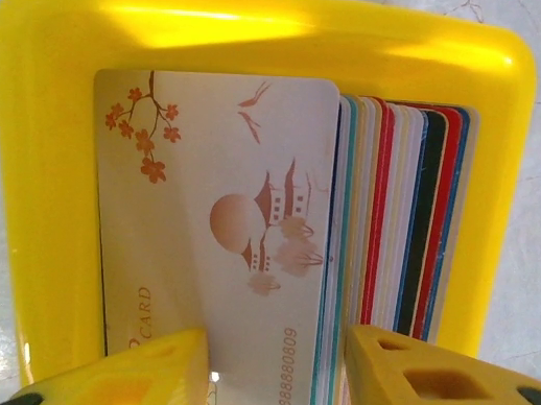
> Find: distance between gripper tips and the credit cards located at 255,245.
The credit cards located at 255,245 is 2.9cm away.
